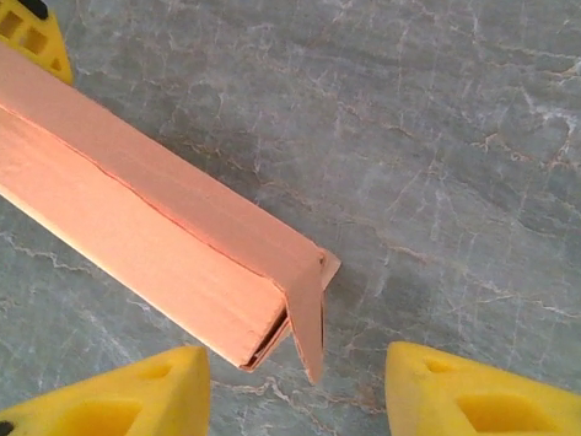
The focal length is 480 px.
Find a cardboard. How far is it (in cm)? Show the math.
Location: (31, 112)
Endpoints: (82, 252), (153, 141)
Size in the image = sqrt((153 - 82)**2 + (252 - 141)**2) = 132 px
True size ~ 4.1 cm
Depth = focal length * true size / size in the image = 480 * 4.1 / 132 = 14.9 cm
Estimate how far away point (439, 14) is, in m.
0.258
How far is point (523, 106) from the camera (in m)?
0.238
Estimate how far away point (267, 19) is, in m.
0.280
